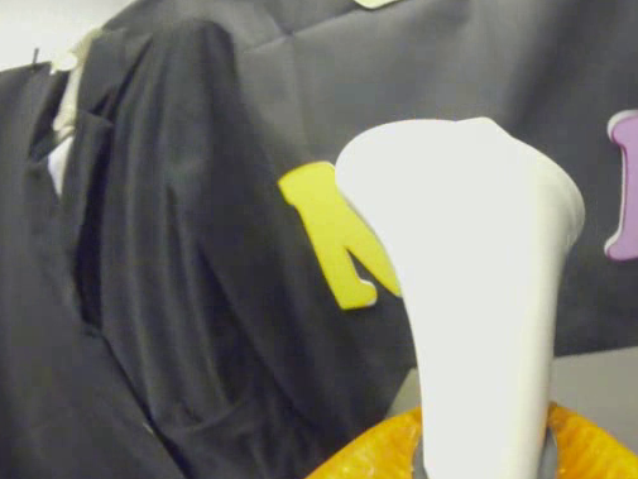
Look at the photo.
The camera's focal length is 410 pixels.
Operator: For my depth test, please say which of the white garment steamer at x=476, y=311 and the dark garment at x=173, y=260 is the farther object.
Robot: the dark garment
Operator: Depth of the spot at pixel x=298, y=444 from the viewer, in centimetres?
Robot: 36.2 centimeters
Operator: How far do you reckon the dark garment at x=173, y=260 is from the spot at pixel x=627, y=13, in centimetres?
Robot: 76.2 centimeters
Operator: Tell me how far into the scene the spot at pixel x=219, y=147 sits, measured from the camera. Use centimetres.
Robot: 34.6 centimeters
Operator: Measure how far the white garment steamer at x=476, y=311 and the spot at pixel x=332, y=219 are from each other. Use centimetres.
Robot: 68.7 centimeters
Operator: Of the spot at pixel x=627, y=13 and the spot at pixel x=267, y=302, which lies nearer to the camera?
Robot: the spot at pixel x=267, y=302
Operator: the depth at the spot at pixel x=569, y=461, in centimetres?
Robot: 7.6 centimeters
